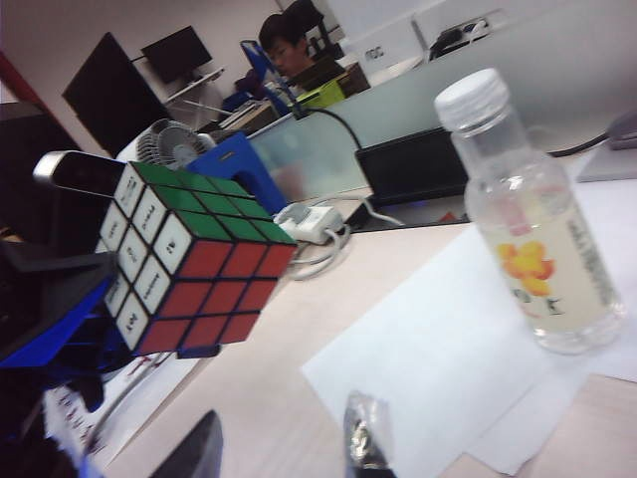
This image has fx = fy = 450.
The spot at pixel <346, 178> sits 86 cm from the camera.
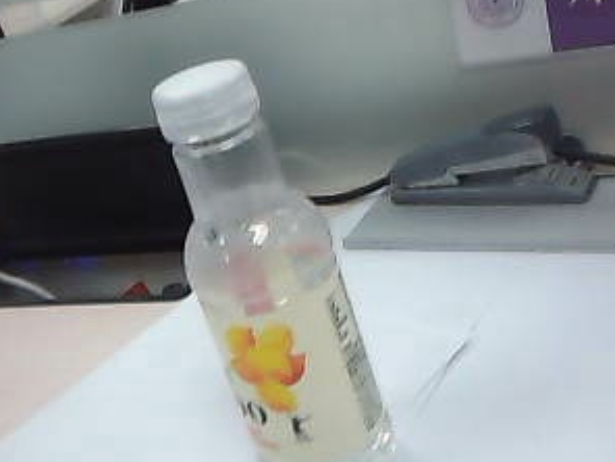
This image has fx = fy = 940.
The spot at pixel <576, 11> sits 59 cm from the camera.
